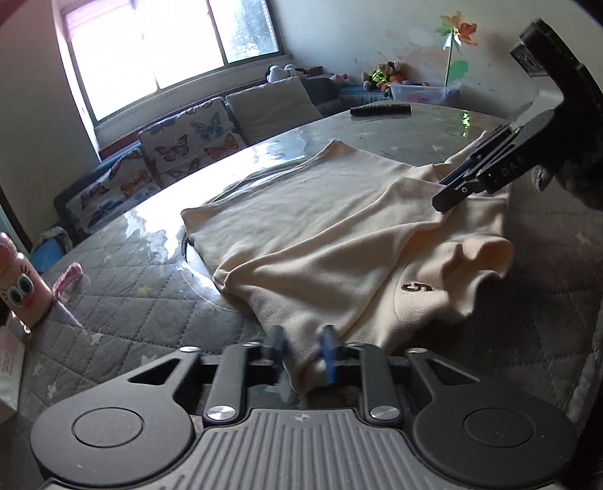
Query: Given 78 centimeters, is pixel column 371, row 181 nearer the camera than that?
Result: Yes.
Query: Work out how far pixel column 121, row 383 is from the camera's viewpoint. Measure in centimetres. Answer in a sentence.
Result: In camera coordinates, pixel column 121, row 383 has a depth of 6.4 centimeters.
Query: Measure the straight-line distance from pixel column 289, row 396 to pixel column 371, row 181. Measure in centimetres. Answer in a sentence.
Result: From pixel column 289, row 396 to pixel column 371, row 181 it is 28.3 centimeters.
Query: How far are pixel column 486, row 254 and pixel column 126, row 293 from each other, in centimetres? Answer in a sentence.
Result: The Euclidean distance from pixel column 486, row 254 to pixel column 126, row 293 measures 36.3 centimeters.
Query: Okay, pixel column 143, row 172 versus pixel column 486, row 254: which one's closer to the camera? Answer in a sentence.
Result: Of pixel column 143, row 172 and pixel column 486, row 254, nearest the camera position is pixel column 486, row 254.
